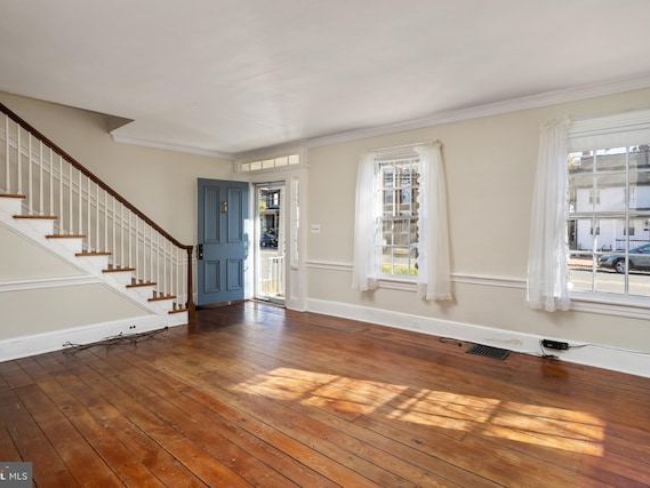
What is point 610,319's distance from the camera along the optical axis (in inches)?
145

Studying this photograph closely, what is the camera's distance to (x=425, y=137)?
4.85m

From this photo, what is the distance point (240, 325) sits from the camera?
5293mm

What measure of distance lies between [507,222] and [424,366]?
1.87 m

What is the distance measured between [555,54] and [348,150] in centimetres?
297

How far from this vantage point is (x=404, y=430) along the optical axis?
2576 mm

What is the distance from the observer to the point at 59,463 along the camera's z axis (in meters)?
2.16

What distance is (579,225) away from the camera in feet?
13.0

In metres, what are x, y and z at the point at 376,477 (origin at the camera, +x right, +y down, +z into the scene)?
(0.28, 1.28, 2.08)

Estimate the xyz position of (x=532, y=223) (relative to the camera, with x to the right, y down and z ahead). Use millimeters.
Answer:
(2168, -214, 3981)

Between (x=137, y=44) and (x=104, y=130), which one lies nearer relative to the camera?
(x=137, y=44)

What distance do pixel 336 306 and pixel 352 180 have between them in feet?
6.37

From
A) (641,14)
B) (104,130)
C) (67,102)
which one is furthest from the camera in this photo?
(104,130)

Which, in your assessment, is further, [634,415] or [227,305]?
[227,305]

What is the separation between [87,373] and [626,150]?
18.2ft

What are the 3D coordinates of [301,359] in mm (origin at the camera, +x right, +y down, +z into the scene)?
(-252, 1206, 3943)

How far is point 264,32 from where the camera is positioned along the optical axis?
2.69 metres

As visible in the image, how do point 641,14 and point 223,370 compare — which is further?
point 223,370

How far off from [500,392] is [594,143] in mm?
2602

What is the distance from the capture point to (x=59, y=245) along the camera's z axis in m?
4.18

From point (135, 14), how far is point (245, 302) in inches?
203

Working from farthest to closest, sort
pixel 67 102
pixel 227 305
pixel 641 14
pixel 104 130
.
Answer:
pixel 227 305
pixel 104 130
pixel 67 102
pixel 641 14

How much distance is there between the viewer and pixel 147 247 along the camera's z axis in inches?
227
